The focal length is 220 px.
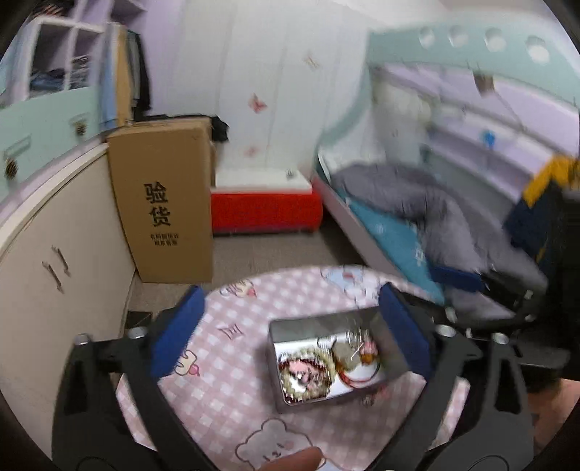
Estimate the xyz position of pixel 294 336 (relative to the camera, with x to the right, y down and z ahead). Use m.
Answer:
(0.004, 0.135, 0.244)

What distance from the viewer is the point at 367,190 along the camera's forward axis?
1.321m

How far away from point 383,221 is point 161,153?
112.1 cm

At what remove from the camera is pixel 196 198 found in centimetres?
91.3

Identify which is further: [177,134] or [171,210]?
[171,210]

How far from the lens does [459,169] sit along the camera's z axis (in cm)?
154.7

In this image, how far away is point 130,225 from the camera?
2.833 feet

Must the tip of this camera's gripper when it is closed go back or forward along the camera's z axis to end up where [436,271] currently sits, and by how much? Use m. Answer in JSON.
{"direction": "forward", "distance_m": 0.042}

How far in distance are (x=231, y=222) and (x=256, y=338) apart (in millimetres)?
1214

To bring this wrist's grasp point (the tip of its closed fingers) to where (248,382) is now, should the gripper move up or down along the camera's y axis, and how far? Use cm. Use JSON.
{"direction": "down", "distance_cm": 14.5}

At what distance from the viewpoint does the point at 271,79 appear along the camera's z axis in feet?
4.260

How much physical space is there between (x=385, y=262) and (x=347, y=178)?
2.164 ft

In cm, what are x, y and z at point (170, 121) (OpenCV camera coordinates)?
(-56.6, -47.6, 85.5)

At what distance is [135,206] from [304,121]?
126.2 cm

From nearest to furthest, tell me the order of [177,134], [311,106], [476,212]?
[177,134] → [476,212] → [311,106]

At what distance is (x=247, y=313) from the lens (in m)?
0.284

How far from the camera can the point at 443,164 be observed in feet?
5.693

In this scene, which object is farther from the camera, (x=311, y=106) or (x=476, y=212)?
(x=311, y=106)

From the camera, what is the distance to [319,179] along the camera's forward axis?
1.640 m

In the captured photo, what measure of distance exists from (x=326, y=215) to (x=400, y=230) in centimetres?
77.0

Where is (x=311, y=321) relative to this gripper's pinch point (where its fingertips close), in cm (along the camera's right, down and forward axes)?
(2.2, 7.2, 9.7)

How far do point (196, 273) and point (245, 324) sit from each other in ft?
3.234

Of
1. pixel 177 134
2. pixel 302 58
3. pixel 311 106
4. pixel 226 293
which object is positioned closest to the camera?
pixel 226 293

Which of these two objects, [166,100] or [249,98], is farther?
[249,98]

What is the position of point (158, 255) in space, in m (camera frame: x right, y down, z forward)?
(-0.683, 0.166, 0.994)

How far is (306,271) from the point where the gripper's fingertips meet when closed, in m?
0.245

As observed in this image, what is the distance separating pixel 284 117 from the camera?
1.482 metres
